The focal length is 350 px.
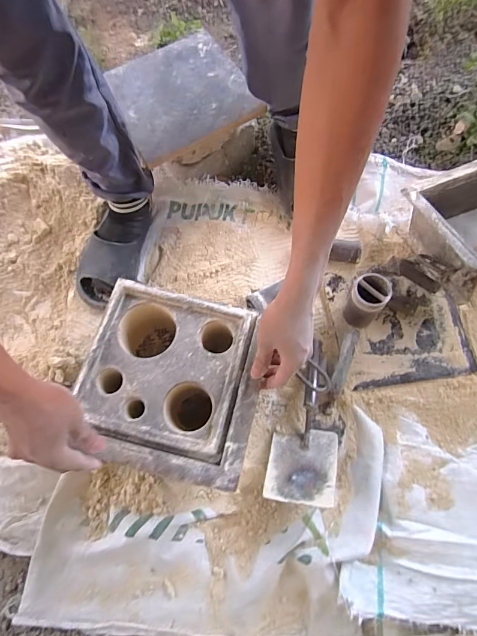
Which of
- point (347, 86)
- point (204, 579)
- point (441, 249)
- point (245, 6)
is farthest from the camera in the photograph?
point (441, 249)

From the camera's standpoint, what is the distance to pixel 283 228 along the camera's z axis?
29.43 inches

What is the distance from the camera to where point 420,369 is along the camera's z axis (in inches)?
24.69

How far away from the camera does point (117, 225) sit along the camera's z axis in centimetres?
66.9

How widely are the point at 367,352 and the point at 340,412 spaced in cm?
12.1

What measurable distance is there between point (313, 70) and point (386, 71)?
5.7cm

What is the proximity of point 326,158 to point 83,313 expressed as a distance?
21.83 inches

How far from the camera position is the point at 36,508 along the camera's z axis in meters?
0.59

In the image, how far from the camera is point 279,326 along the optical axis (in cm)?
38.7

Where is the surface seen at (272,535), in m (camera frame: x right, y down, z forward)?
(0.055, 0.351, 0.570)

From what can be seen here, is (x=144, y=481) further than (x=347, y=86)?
Yes

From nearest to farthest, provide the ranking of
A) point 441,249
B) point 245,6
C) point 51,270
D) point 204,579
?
point 245,6 < point 204,579 < point 441,249 < point 51,270

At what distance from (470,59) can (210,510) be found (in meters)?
1.11

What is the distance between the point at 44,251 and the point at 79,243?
0.08m

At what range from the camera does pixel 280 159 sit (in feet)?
2.39

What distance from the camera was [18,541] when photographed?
57.7 centimetres

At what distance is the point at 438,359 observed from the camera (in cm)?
63.2

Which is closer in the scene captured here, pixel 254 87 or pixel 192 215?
pixel 254 87

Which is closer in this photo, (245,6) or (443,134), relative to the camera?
(245,6)

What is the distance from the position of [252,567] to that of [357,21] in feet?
2.20

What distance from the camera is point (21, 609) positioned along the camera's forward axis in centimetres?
52.7

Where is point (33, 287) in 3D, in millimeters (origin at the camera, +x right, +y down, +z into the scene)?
(-409, -62, 718)

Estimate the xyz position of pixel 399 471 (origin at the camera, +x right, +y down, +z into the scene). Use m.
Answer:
(0.267, 0.254, 0.577)
